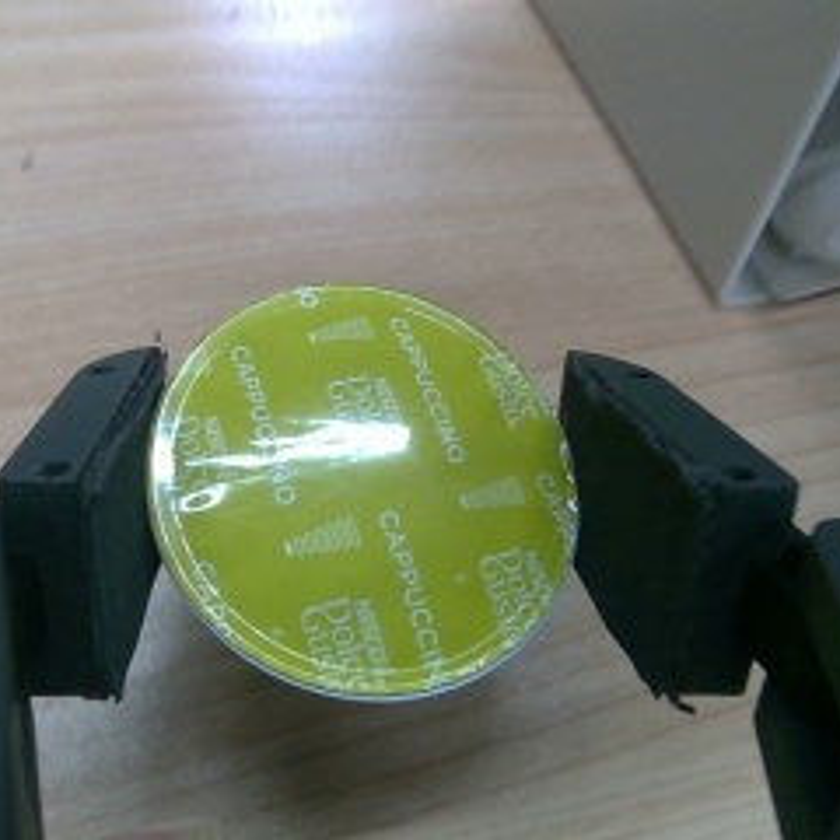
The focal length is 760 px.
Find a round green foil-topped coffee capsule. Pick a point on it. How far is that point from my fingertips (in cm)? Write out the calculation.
Where the fingertips would meet: pixel (348, 387), depth ≈ 10.8 cm
Round green foil-topped coffee capsule: pixel (362, 498), depth ≈ 8.1 cm
Ahead = object depth − fingertip depth = 8.1 − 10.8 = -2.7 cm
Right of the fingertips ≈ 0.0 cm
Down from the fingertips ≈ 1.3 cm
Distance = √(ahead² + right² + down²) = √((-2.7)² + 0.0² + 1.3²) = 3.0 cm
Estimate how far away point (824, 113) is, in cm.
14.1
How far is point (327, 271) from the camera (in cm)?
17.0
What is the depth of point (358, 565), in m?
0.078
